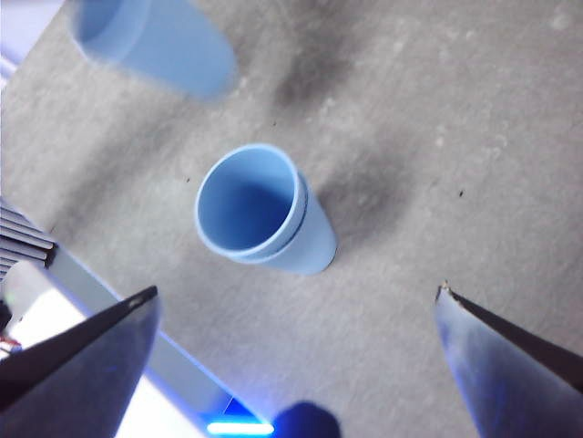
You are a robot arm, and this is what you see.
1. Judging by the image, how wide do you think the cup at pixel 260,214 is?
105 mm
